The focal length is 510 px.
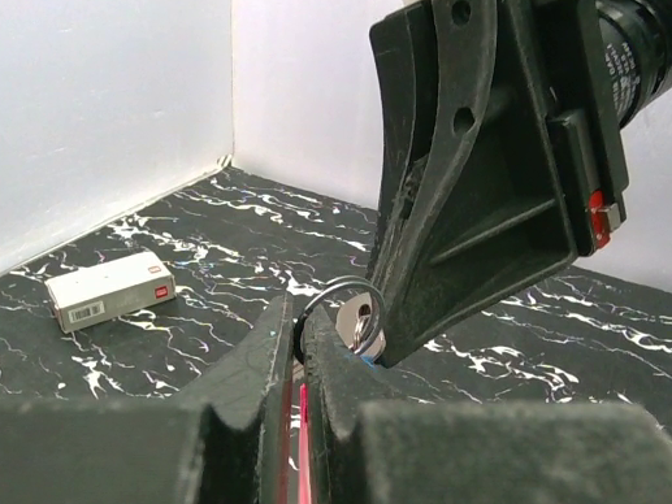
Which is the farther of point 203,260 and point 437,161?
point 203,260

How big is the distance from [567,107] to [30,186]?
598 millimetres

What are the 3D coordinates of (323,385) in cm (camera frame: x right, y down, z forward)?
(-0.2, 2.3, 8.6)

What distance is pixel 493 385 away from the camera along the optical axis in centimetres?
46.1

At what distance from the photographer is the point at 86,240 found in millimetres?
619

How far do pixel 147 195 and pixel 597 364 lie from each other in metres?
0.608

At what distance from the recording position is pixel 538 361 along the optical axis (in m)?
0.493

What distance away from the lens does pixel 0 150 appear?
0.536 m

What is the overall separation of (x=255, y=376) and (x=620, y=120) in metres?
0.183

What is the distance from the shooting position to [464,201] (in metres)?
0.173

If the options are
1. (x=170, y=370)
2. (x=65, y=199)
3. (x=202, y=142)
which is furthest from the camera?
(x=202, y=142)

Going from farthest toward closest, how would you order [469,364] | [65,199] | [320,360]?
[65,199] → [469,364] → [320,360]

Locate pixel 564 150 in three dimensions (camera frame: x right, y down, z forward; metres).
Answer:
(0.074, -0.033, 0.170)

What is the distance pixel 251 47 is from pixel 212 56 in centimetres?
6.4

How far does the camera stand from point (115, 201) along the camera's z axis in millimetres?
693

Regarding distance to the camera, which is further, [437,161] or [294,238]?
[294,238]

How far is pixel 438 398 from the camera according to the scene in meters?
0.442

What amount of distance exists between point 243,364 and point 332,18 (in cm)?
72.4

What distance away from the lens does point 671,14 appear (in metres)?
0.204

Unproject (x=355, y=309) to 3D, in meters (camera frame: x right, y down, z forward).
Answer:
(0.007, 0.020, 0.178)

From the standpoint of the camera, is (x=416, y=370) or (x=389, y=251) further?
(x=416, y=370)

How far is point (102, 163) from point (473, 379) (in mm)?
533

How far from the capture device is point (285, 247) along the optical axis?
643 mm
